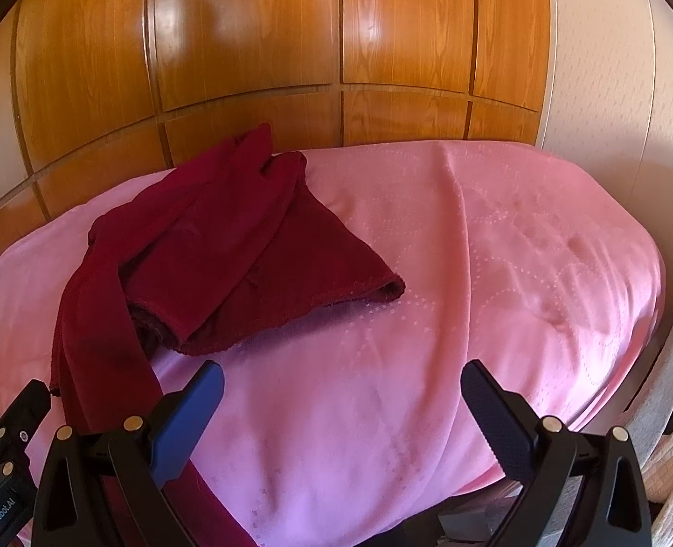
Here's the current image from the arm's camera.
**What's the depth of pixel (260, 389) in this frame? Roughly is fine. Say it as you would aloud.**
twenty-one centimetres

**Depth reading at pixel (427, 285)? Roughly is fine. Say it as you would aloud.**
twenty-nine centimetres

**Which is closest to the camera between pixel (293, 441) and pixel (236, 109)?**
pixel (293, 441)

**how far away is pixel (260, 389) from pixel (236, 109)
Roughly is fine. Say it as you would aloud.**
sixty centimetres

